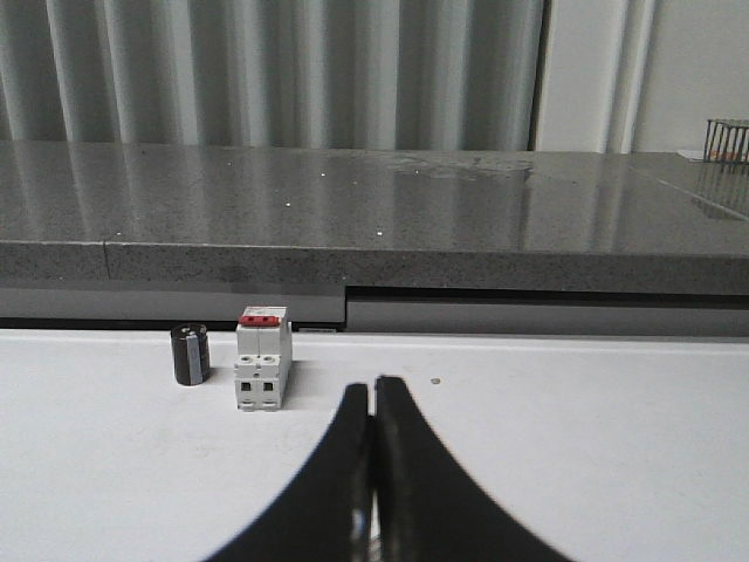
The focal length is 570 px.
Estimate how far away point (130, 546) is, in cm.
33.5
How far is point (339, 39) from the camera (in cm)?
105.9
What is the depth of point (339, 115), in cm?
111.0
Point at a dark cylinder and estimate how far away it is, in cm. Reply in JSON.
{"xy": [189, 336], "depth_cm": 47.5}
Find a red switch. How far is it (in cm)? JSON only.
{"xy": [246, 321], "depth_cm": 44.3}
